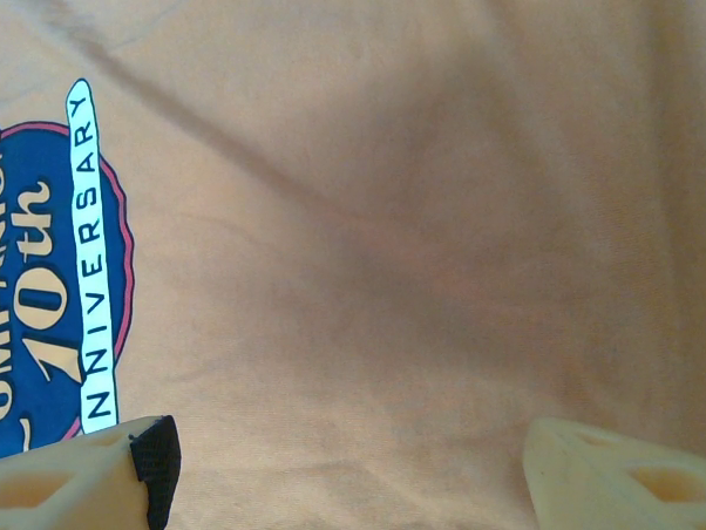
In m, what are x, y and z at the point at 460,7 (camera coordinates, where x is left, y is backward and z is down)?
(-0.032, -0.137, -0.077)

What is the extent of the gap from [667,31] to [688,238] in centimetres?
5.2

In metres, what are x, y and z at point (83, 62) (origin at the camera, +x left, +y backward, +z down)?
(0.124, -0.209, -0.093)

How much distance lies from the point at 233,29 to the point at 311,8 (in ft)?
0.110

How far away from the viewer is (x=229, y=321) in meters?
0.159

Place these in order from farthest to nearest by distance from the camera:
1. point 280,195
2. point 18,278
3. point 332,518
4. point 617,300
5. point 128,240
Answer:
point 18,278
point 128,240
point 280,195
point 332,518
point 617,300

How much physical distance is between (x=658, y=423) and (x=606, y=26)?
0.100 m

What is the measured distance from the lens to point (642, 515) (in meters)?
0.058

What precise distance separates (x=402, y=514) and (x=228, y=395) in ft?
0.223

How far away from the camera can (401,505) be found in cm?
12.8

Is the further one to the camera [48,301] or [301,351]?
[48,301]

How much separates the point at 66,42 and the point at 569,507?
0.872 feet

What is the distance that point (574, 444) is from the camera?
76 mm

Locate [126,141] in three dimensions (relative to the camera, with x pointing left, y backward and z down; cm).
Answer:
(9.5, -19.1, -5.2)

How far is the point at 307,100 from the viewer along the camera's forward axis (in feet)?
0.512

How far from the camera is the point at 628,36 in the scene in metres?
0.118

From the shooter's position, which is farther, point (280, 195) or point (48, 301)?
point (48, 301)

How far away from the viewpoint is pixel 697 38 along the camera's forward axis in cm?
11.1

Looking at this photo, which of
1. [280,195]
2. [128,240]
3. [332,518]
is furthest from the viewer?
[128,240]

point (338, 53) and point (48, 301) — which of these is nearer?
point (338, 53)

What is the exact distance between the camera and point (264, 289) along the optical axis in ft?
0.507

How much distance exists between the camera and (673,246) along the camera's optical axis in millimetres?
109
